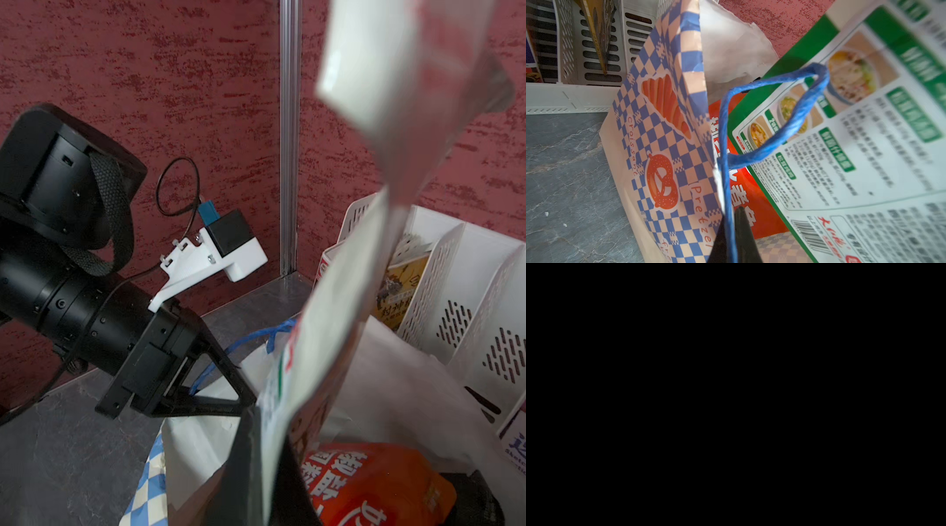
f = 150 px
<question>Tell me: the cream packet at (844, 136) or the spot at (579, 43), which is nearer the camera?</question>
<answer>the cream packet at (844, 136)</answer>
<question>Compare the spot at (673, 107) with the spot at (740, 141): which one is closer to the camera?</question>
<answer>the spot at (673, 107)</answer>
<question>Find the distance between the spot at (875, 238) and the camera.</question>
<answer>10.3 cm</answer>
